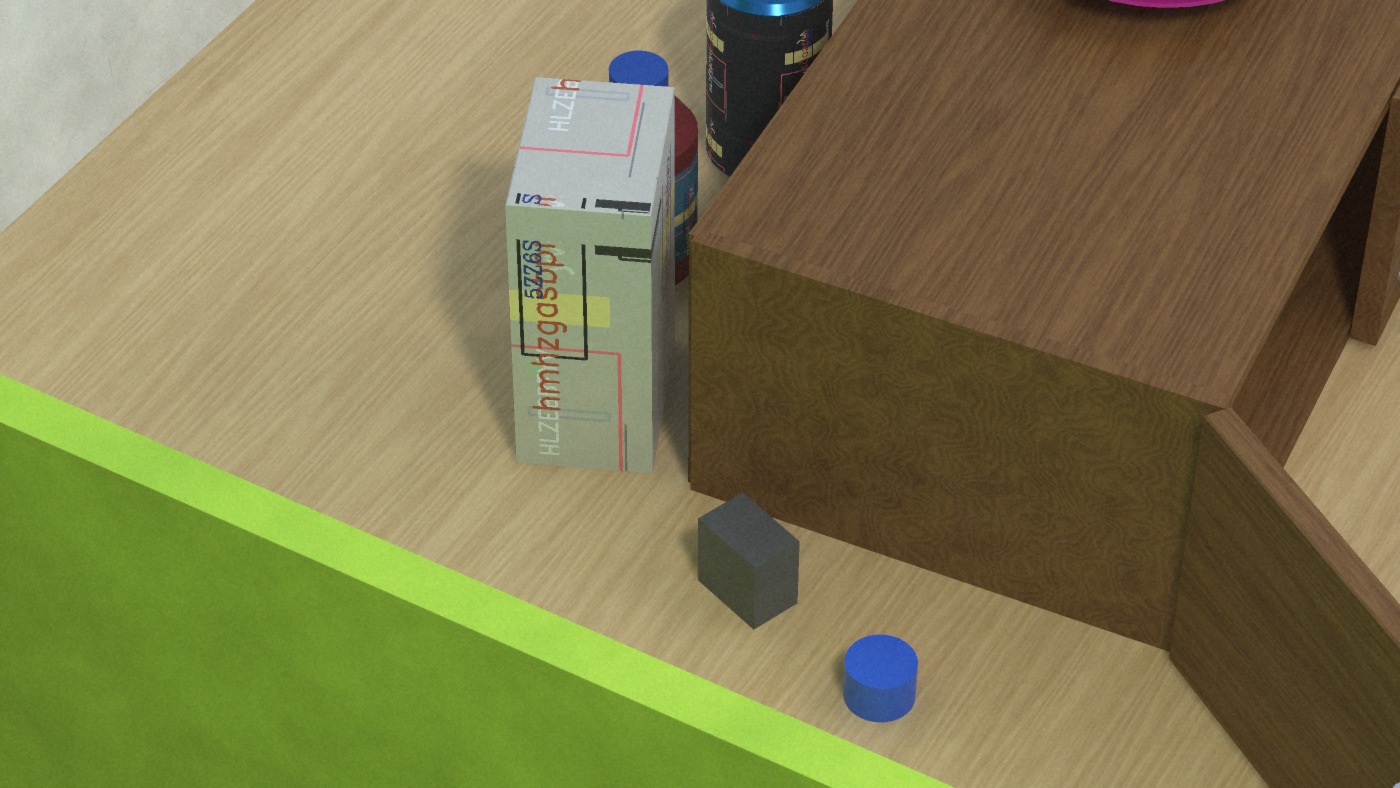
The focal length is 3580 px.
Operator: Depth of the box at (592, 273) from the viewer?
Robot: 1.68 m
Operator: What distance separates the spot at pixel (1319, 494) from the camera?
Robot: 1.76 m
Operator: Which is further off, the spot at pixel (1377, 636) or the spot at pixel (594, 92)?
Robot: the spot at pixel (594, 92)
